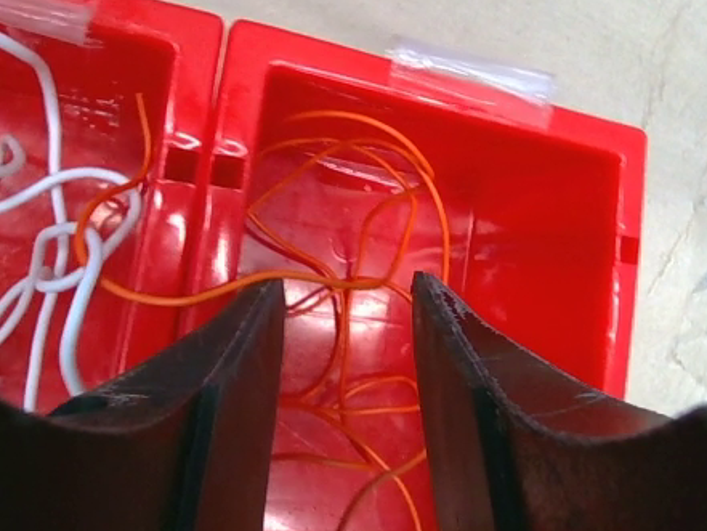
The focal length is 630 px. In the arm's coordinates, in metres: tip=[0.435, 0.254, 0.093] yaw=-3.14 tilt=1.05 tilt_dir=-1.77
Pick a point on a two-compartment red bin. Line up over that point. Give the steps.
Two-compartment red bin: pixel (541, 201)
Spot straight below the gripper: (280, 292)
Error right in the picture: about 0.071 m
Error up in the picture: about 0.027 m
Picture right, in the arm's axes = (cos(yaw), sin(yaw)) = (cos(-3.14), sin(-3.14)) = (-1.000, -0.002)
Picture up, in the arm's axes = (-sin(yaw), cos(yaw)) = (0.002, -1.000)
Move = error right * picture right + error up * picture up = 0.071 * (-1.000, -0.002) + 0.027 * (0.002, -1.000) = (-0.071, -0.027) m
Target = tip + move = (0.435, 0.254) + (-0.071, -0.027) = (0.364, 0.227) m
Length of the move = sqrt((-0.071)^2 + (-0.027)^2) = 0.076 m
Lined up before the move (within 0.02 m)? 0.076 >= 0.02, so no
